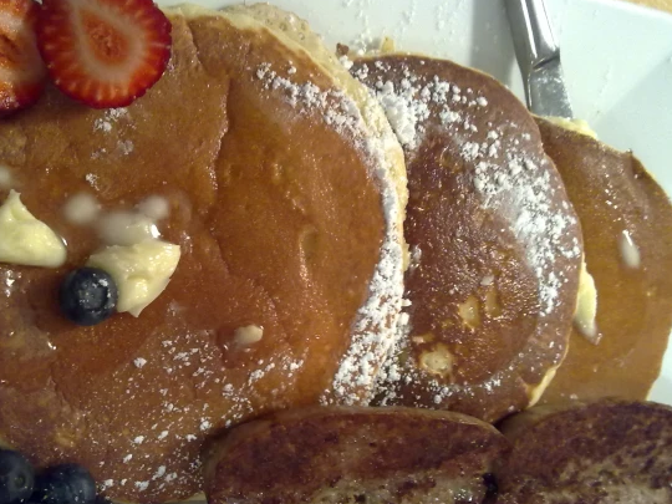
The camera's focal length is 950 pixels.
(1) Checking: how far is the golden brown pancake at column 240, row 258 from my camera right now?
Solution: The golden brown pancake at column 240, row 258 sits 256 millimetres from the camera.
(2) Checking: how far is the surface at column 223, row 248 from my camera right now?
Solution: The surface at column 223, row 248 sits 255 millimetres from the camera.
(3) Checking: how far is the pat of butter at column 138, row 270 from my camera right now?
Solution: The pat of butter at column 138, row 270 sits 241 millimetres from the camera.
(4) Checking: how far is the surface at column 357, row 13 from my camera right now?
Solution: The surface at column 357, row 13 sits 294 millimetres from the camera.
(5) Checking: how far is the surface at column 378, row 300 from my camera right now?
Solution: The surface at column 378, row 300 sits 266 millimetres from the camera.
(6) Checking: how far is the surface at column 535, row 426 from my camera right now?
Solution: The surface at column 535, row 426 sits 292 millimetres from the camera.
